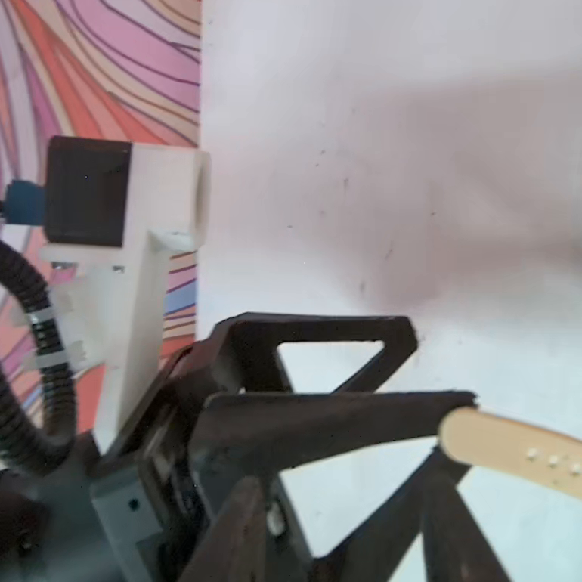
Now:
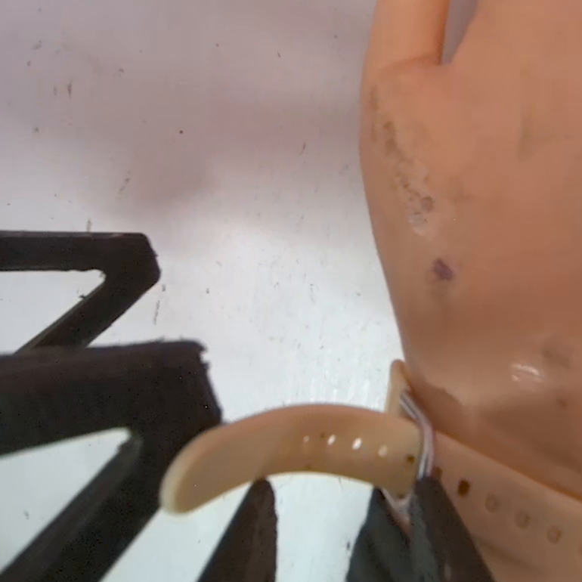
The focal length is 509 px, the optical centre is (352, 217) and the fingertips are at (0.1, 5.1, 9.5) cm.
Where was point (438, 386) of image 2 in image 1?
out of view
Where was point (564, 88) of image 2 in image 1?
out of view
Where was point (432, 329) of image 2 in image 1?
out of view
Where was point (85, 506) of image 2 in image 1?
[405, 483]
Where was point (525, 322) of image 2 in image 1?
out of view
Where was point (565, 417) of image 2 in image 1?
out of view
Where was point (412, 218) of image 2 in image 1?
out of view
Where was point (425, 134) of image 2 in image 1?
out of view
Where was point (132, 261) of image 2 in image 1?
[401, 336]
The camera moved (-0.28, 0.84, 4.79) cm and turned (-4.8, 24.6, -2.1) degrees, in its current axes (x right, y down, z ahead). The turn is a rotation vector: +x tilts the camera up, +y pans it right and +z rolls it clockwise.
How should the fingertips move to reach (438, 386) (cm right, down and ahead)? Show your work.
Same point in image 1: out of view, so can't triangulate
Depth by eye ≈ 10.9 cm
Right of the camera ≈ 1.9 cm
Down from the camera ≈ 3.4 cm
From the fingertips = (right, down, depth) - fingertips = (1.9, 3.4, 10.9) - (0.1, 5.1, 9.5) = (1.8, -1.7, 1.4) cm
If I closed now, would that point be between the fingertips? no
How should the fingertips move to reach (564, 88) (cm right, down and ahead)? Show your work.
Same point in image 1: out of view, so can't triangulate
Depth by eye ≈ 9.9 cm
Right of the camera = (x - centre x) · depth / focal length = (564 - 352) · 9.9 / 509 = 4.1 cm
Down from the camera = (y - centre y) · depth / focal length = (88 - 217) · 9.9 / 509 = -2.5 cm
From the fingertips = (right, down, depth) - fingertips = (4.1, -2.5, 9.9) - (0.1, 5.1, 9.5) = (4.0, -7.6, 0.4) cm
If I closed now, would that point be between the fingertips? no
